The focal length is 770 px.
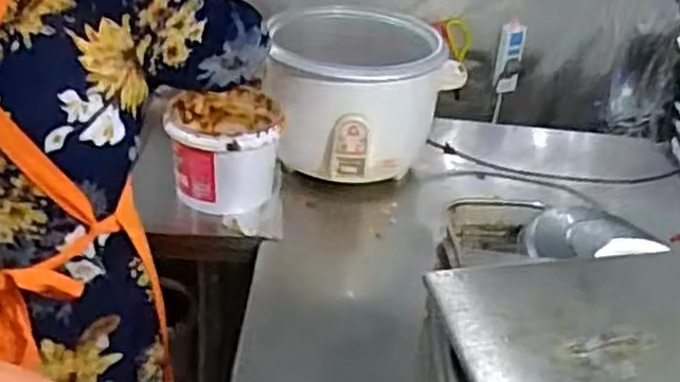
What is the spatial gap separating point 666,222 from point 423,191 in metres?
0.42

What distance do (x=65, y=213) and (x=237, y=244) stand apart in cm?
40.6

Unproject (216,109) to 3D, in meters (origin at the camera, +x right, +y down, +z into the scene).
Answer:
(-0.205, -0.136, 1.276)

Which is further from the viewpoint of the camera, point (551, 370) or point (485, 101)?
point (485, 101)

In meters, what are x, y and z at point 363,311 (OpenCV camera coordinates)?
(0.040, 0.205, 1.298)

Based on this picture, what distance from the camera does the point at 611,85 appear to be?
5.512 feet

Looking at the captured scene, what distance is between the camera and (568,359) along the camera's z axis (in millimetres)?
707

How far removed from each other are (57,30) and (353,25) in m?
0.71

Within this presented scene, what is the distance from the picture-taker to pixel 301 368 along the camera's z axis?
1.34 meters

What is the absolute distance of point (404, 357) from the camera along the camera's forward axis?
1.29 metres

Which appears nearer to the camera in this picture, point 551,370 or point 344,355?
point 551,370

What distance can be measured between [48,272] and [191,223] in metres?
0.40

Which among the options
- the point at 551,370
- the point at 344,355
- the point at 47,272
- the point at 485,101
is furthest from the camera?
the point at 485,101

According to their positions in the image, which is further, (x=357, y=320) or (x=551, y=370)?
(x=357, y=320)

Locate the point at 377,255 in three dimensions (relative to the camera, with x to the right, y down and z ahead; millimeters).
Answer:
(63, 108, 1277)

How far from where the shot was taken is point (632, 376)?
691mm

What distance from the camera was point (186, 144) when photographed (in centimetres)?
115.0

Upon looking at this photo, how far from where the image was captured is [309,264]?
4.298 ft

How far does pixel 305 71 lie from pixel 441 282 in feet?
1.67

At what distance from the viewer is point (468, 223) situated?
4.102ft

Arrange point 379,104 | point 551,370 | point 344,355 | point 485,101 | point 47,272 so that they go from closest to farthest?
point 551,370, point 47,272, point 379,104, point 344,355, point 485,101

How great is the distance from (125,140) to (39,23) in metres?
0.16

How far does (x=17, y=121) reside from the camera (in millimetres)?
765
